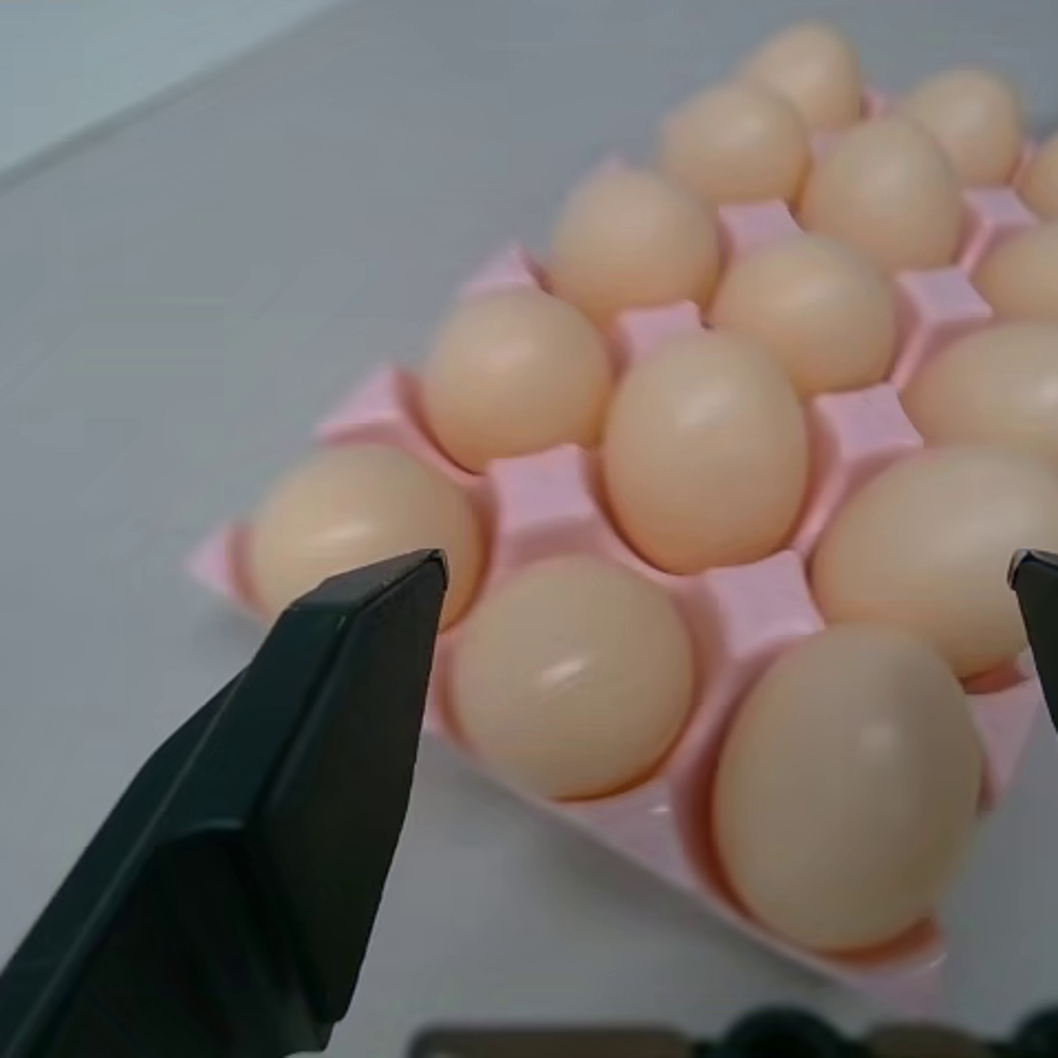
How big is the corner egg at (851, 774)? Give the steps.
Physical span ≈ 4.7 cm
Edge pixels: (785, 940), (908, 633)
Span in pixels = √((908 − 785)² + (940 − 633)²) = 331 px
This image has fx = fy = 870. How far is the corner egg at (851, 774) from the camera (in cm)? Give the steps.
Distance = focal length × physical span / span in pixels = 870 × 4.7 / 331 = 12.4 cm
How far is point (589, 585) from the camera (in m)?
0.13
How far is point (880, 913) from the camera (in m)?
0.12
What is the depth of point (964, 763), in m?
0.12
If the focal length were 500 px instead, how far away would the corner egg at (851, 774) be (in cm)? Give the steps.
Distance = focal length × physical span / span in pixels = 500 × 4.7 / 331 = 7.1 cm
